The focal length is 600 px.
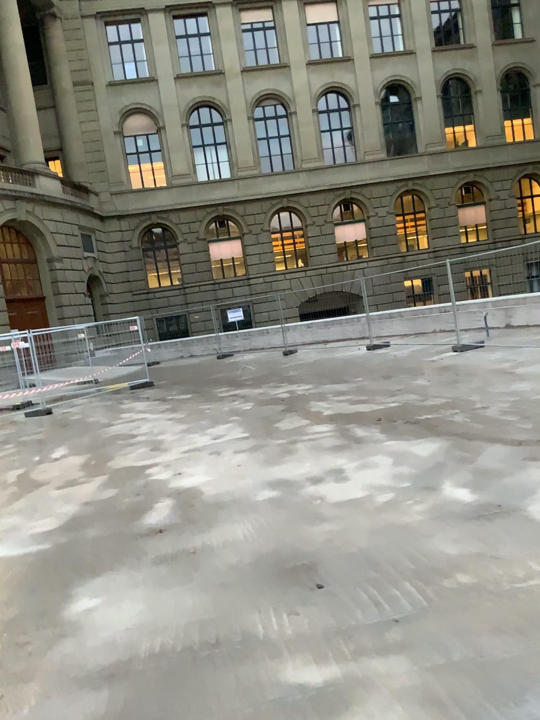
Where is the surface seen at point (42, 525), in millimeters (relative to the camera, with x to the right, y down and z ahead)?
(-1785, 1369, 4699)

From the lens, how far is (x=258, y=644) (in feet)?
8.59

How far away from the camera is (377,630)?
259 cm

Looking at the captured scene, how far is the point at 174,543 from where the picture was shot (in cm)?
401

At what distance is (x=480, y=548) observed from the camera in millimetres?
3230

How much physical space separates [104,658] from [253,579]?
35.4 inches

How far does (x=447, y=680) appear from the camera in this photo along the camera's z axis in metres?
2.18

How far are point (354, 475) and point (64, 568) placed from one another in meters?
2.30

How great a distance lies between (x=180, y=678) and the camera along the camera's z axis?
245 cm

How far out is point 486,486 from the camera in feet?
13.6

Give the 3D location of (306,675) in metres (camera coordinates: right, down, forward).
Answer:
(0.15, 1.27, 2.34)

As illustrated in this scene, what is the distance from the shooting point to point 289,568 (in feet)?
11.0

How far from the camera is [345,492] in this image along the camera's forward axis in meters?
4.50

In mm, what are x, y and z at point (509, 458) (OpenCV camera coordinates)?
(1890, 836, 4691)
